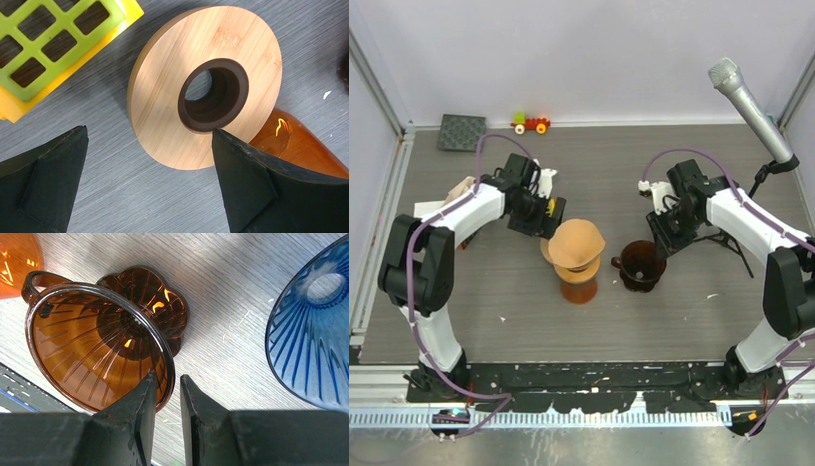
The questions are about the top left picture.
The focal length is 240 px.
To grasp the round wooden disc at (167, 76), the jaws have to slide right.
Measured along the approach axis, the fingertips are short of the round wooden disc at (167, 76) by 2.3 centimetres.
